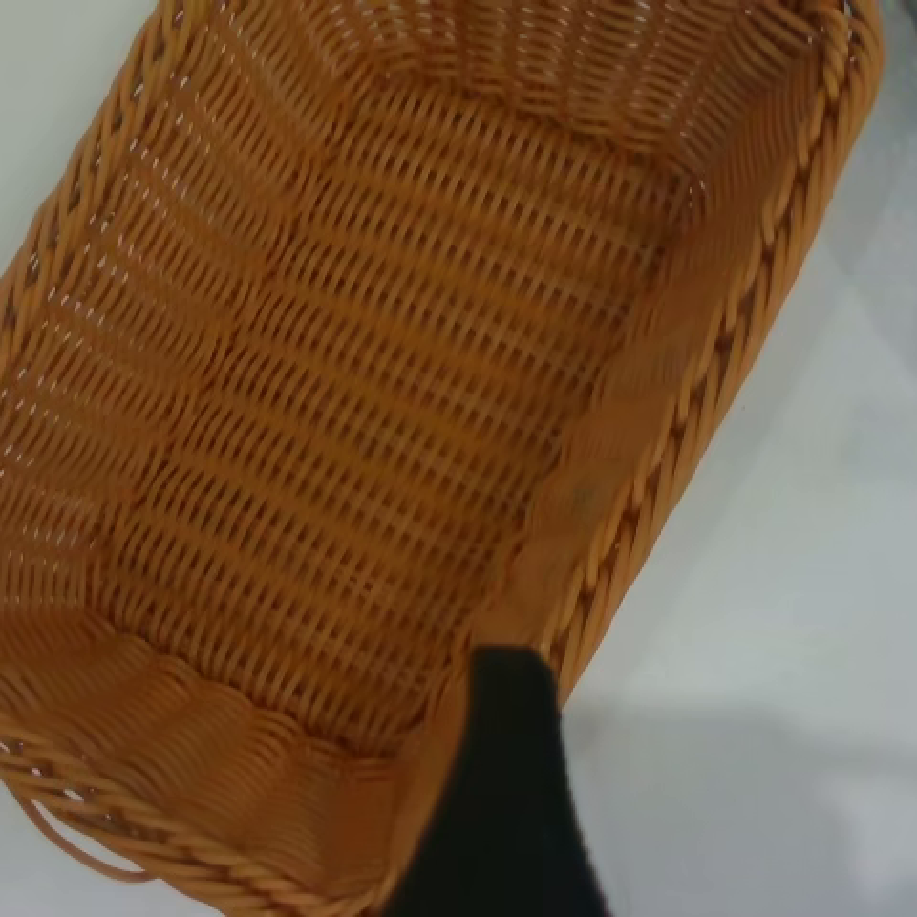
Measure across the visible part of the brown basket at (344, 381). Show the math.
True size ≈ 20.4 cm
Opposite edges: (60, 187), (655, 532)
Size in the image = sqrt((655 - 60)^2 + (532 - 187)^2) = 688 px
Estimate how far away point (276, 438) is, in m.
0.408
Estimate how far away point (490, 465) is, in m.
0.388
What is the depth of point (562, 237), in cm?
40.1
